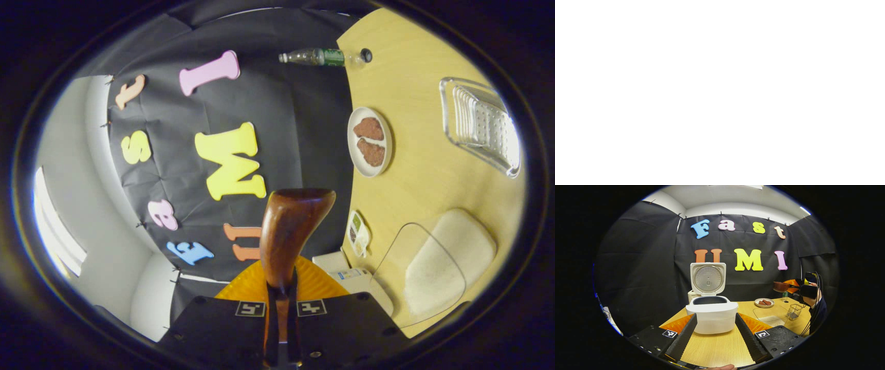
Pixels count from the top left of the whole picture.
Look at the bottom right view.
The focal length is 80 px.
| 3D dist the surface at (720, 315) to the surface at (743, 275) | 70.2 cm |
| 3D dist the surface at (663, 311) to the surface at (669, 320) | 39.0 cm |
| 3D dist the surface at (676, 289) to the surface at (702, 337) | 72.1 cm |
